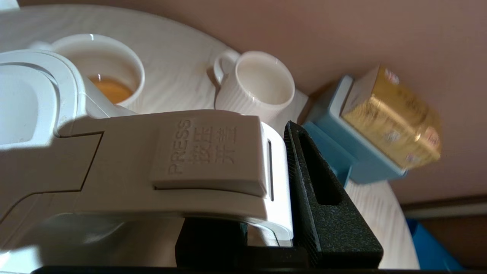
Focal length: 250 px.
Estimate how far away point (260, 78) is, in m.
0.378
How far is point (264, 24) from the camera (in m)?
0.408
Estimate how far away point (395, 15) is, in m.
0.334
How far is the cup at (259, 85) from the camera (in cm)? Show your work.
Actual size ≈ 13.1 cm
Edge pixels: (214, 73), (294, 95)
Size in pixels = √((294 - 214)² + (95 - 73)²) = 83 px
Distance = focal length · actual size / size in pixels = 250 · 13.1 / 83 = 39.5 cm
